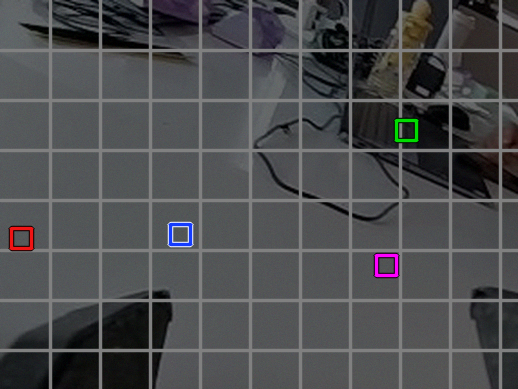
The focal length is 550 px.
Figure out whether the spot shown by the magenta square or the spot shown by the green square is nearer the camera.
The spot shown by the magenta square

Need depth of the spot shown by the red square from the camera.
33.8 centimeters

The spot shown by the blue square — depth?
39.5 centimeters

